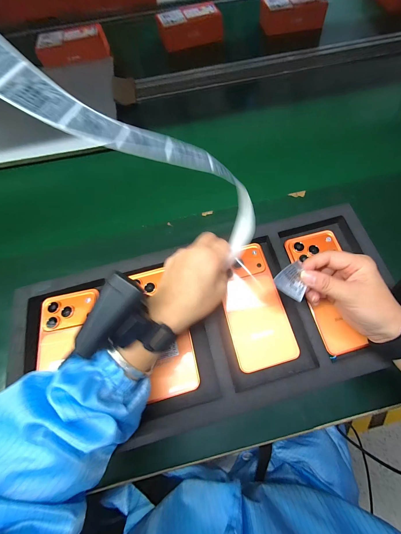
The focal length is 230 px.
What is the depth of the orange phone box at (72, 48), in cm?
68.1
